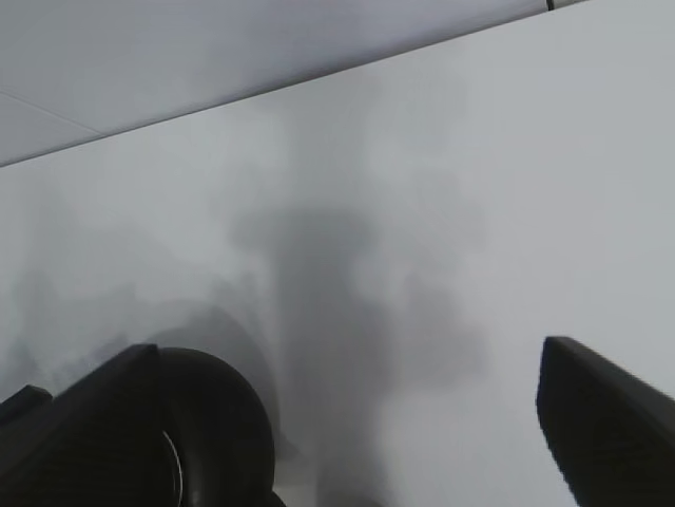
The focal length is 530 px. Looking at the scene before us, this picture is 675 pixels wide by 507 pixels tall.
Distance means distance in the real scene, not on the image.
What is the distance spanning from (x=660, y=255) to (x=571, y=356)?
9.64 inches

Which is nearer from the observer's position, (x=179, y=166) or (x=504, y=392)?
(x=504, y=392)

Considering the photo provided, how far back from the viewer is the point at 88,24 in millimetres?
348

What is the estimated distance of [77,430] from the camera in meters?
0.09

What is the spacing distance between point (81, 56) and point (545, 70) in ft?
1.06

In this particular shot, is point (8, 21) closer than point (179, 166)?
Yes

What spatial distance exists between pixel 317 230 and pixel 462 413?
0.551ft

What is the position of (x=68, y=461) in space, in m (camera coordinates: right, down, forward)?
(-0.042, 0.035, 0.082)

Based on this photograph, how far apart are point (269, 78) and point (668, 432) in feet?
1.32

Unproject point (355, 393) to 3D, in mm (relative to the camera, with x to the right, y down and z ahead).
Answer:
(13, 110, 369)

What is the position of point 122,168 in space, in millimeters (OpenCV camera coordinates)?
(-211, -66, 521)

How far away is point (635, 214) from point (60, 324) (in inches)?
19.12

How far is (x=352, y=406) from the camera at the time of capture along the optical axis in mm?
368

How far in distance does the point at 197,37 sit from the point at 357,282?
0.21 meters

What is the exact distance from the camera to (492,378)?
331mm

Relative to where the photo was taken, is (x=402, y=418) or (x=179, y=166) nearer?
(x=402, y=418)

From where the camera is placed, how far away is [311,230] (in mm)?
414

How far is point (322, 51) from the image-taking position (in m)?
0.41

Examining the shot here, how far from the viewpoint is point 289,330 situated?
1.323ft

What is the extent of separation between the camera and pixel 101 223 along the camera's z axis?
20.25 inches

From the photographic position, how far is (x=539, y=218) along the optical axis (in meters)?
0.34
